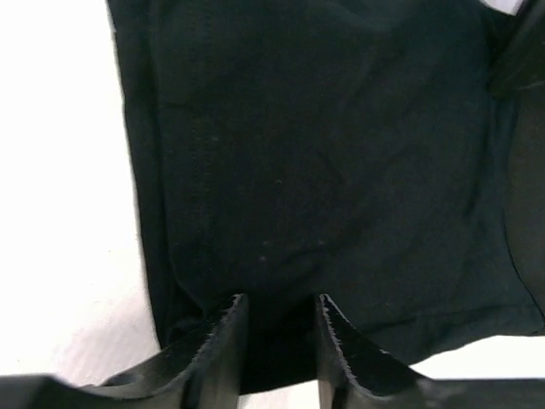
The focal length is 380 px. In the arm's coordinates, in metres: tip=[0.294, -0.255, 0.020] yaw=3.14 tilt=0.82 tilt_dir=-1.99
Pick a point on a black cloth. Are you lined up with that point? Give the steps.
Black cloth: pixel (326, 146)
Where the gripper would land if it went straight down: (275, 295)
Offset right in the picture ≈ 0.024 m
Offset up in the picture ≈ 0.061 m
Picture right, in the arm's axes = (cos(yaw), sin(yaw)) = (cos(3.14), sin(3.14)) = (-1.000, 0.002)
Picture up, in the arm's axes = (-sin(yaw), cos(yaw)) = (-0.002, -1.000)
Move = offset right * picture right + offset up * picture up = 0.024 * (-1.000, 0.002) + 0.061 * (-0.002, -1.000) = (-0.024, -0.061) m
Target = tip + move = (0.294, -0.255) + (-0.024, -0.061) = (0.270, -0.316) m
Length of the move = sqrt((-0.024)^2 + (-0.061)^2) = 0.066 m
Lined up (within 0.02 m)? 0.066 >= 0.02, so no
